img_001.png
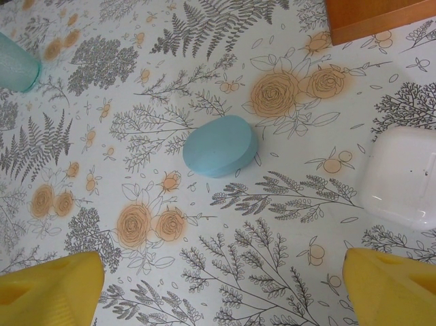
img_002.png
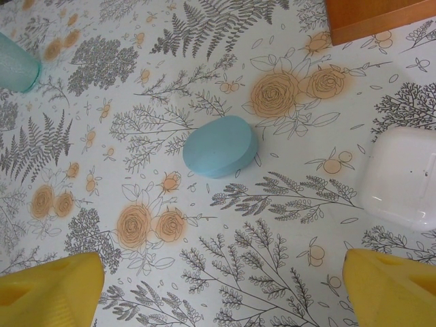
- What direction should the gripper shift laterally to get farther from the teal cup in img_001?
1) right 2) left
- 1)
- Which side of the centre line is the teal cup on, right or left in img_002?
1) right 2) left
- 2)
